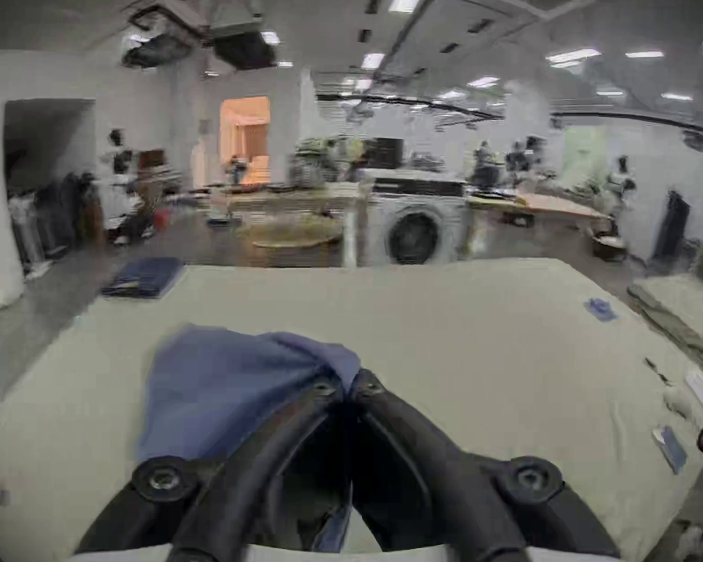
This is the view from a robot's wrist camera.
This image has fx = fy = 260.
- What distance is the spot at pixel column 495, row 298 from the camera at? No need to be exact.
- 77 centimeters
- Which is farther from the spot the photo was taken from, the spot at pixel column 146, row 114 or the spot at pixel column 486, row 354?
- the spot at pixel column 146, row 114
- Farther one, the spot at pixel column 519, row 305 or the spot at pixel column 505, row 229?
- the spot at pixel column 505, row 229
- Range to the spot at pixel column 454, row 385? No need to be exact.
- 49 centimeters
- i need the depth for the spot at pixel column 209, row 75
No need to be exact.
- 422 centimeters
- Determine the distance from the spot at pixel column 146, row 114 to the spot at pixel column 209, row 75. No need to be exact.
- 194 centimeters
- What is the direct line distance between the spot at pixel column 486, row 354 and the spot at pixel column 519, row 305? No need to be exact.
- 30 centimeters
